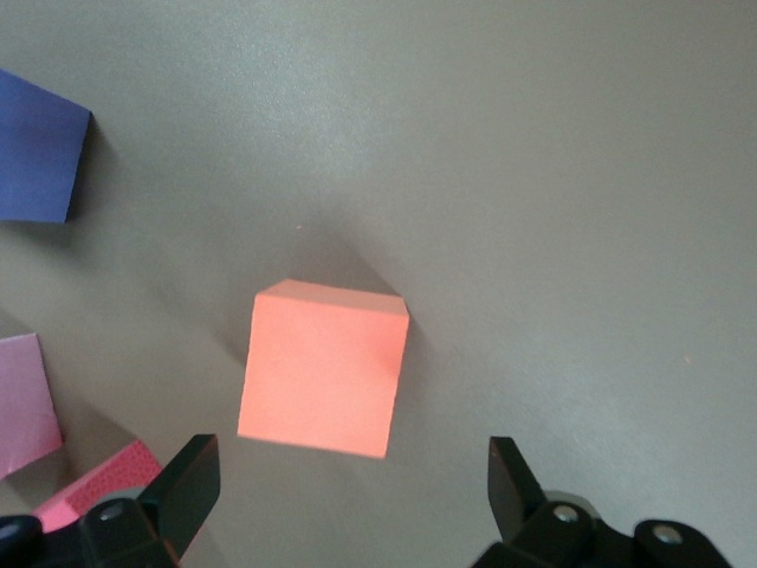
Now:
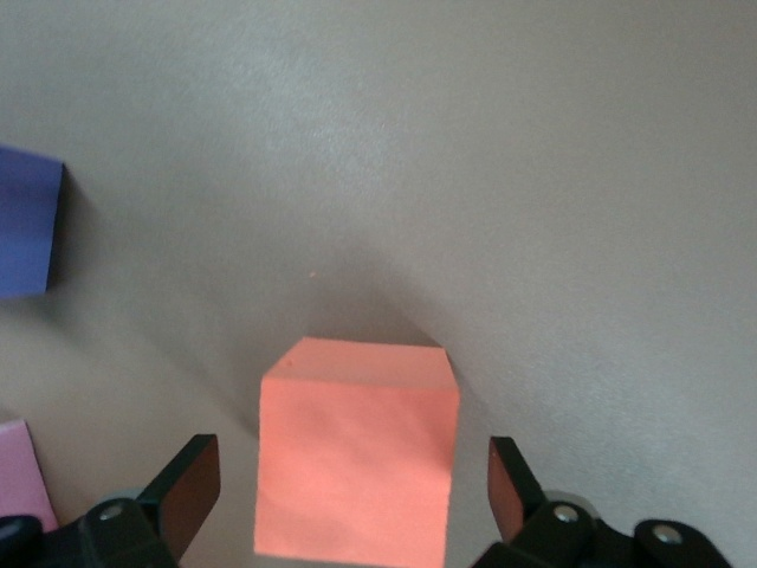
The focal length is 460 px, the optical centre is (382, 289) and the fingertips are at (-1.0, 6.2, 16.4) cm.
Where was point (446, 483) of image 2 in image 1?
[393, 388]
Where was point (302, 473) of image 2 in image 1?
[280, 375]
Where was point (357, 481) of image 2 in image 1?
[324, 382]
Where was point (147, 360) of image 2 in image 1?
[150, 289]
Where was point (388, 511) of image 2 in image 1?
[347, 408]
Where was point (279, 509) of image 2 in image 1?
[260, 401]
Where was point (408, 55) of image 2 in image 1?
[394, 52]
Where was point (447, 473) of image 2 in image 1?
[394, 382]
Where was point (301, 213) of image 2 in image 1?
[293, 175]
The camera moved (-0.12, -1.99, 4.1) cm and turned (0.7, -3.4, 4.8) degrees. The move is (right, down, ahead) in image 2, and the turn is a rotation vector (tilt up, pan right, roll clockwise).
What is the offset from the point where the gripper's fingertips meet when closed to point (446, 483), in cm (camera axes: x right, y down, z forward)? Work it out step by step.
Match in image 1: (393, 388)
Lens distortion: small
With the camera's turn undone = (393, 388) rotated by (-0.7, 3.4, -4.8) degrees = (429, 392)
Parallax in y = 392 - 483 = -91 px
Pixels from centre = 392 - 289 = 103 px
Depth = (focal length × move down - pixels from centre × move ahead) / parallax = (460 × (-1.99) - 103 × 4.1) / (-91) = (-915.4 - 422.3) / (-91) = -1337.7 / (-91) = 14.7 cm
Right of the camera = (x - centre x) × depth / focal length = (446 - 382) × 14.7 / 460 = 2.0 cm
Down from the camera = (y - centre y) × depth / focal length = (483 - 289) × 14.7 / 460 = 6.2 cm
From the fingertips = (right, down, depth) - fingertips = (2.0, 6.2, 14.7) - (-1.0, 6.2, 16.4) = (3.0, 0.0, -1.7) cm
Is that point where the fingertips would close? maybe
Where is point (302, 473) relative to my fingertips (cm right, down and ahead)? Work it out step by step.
Match in image 1: (280, 375)
Lens distortion: small
With the camera's turn undone = (280, 375) rotated by (-0.7, 3.4, -4.8) degrees = (316, 387)
Parallax in y = 387 - 473 = -86 px
Pixels from centre = 387 - 289 = 98 px
Depth = (focal length × move down - pixels from centre × move ahead) / parallax = (460 × (-1.99) - 98 × 4.1) / (-86) = (-915.4 - 401.8) / (-86) = -1317.2 / (-86) = 15.3 cm
Right of the camera = (x - centre x) × depth / focal length = (302 - 382) × 15.3 / 460 = -2.7 cm
Down from the camera = (y - centre y) × depth / focal length = (473 - 289) × 15.3 / 460 = 6.1 cm
From the fingertips = (right, down, depth) - fingertips = (-2.7, 6.1, 15.3) - (-1.0, 6.2, 16.4) = (-1.7, -0.1, -1.1) cm
Is that point where the fingertips would close? yes
